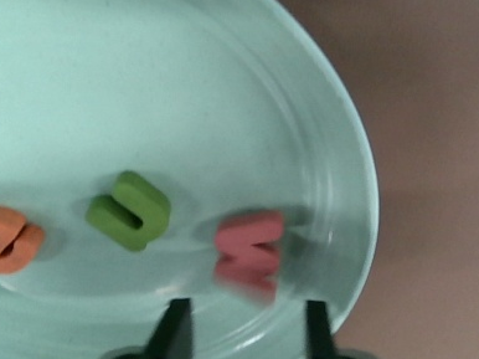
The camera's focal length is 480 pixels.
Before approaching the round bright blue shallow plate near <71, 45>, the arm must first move 5.2 cm to the left and 9.4 cm up.
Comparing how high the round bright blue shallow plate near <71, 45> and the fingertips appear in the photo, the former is higher.
